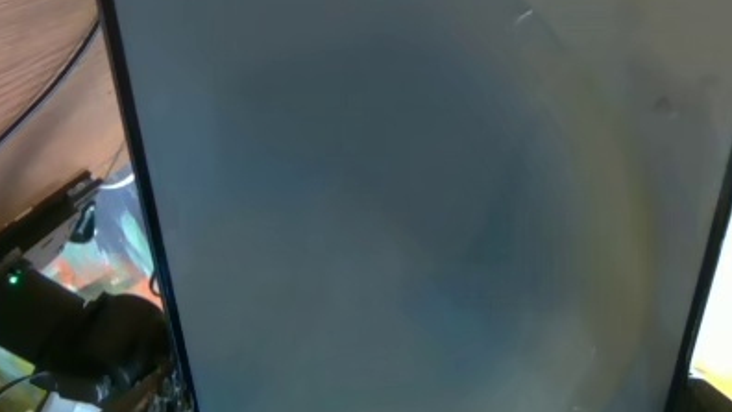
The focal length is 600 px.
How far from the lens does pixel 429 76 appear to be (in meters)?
0.07

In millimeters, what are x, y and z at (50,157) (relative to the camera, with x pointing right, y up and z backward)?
(-257, 40, -530)

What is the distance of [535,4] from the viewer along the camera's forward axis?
0.06 m

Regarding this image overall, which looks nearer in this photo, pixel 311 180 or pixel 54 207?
pixel 311 180

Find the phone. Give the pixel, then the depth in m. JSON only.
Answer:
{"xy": [444, 191], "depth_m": 0.072}

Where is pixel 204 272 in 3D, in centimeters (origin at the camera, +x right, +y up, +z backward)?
(-2.0, -0.8, -8.1)

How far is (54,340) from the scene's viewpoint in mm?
500

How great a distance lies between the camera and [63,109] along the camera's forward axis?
1.599 feet

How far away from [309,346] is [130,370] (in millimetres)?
460

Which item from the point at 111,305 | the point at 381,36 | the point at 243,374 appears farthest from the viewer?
the point at 111,305

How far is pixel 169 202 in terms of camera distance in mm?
77

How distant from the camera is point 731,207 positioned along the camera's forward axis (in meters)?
0.07

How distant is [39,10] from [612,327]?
383mm

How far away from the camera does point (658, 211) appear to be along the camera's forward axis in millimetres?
70

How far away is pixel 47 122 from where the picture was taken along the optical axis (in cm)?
47.6

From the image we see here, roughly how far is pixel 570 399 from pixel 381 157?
4.5 cm

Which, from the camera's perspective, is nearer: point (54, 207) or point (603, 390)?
point (603, 390)
